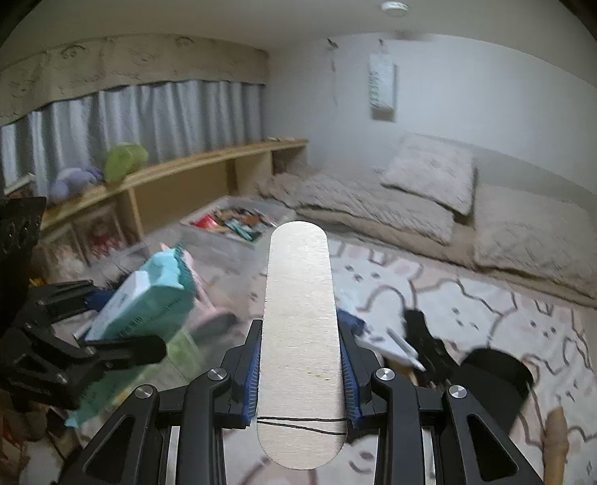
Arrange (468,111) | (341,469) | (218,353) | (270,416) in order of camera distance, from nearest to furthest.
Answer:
1. (270,416)
2. (341,469)
3. (218,353)
4. (468,111)

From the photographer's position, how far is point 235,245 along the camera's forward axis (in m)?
0.469

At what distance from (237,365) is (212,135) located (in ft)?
4.422

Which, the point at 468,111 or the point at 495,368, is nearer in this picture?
the point at 495,368

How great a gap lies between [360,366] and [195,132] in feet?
4.247

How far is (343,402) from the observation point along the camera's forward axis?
0.077 metres

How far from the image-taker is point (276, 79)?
4.314ft

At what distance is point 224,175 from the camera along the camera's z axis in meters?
1.270

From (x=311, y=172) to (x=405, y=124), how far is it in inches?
21.94

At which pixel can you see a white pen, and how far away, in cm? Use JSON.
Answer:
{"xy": [402, 343], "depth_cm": 40.5}

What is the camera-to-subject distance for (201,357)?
13.85 inches

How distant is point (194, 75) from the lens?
3.116 ft

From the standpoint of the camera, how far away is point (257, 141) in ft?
4.856

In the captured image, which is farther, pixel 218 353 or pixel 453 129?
pixel 453 129

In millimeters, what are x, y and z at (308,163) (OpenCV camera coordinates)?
(59, -483, 1461)

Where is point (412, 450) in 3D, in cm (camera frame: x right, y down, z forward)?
(2.9, 5.1, 4.0)

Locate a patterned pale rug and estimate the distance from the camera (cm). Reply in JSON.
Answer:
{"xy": [479, 293], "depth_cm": 57.5}

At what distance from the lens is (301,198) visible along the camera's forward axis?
3.322 ft

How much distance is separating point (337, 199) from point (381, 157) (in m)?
0.472
